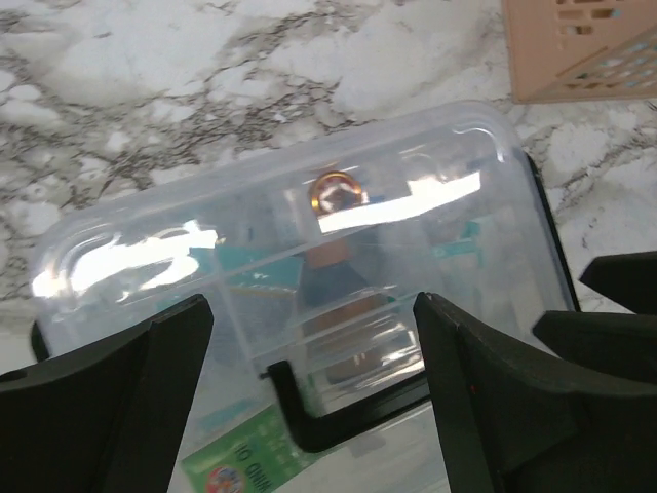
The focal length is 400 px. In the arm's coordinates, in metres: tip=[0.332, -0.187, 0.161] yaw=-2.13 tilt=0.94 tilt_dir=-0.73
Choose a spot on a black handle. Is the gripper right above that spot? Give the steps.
Black handle: at (315, 433)
Going straight down, the gripper lands at: (304, 298)
Offset right in the image: about 0.004 m
Offset up in the image: about -0.054 m
Image right, in the arm's axes = (cos(yaw), sin(yaw)) = (cos(-2.13), sin(-2.13)) = (-0.531, -0.848)
Image up, in the arm's axes = (-sin(yaw), cos(yaw)) = (0.848, -0.531)
Move = offset right * image right + offset up * image up = 0.004 * (-0.531, -0.848) + (-0.054) * (0.848, -0.531) = (-0.048, 0.025) m
New position = tip + move = (0.332, -0.187) + (-0.048, 0.025) = (0.284, -0.162) m
Distance to move = sqrt((-0.048)^2 + 0.025^2) = 0.054 m
Lined up (within 0.02 m)? 0.054 >= 0.02, so no
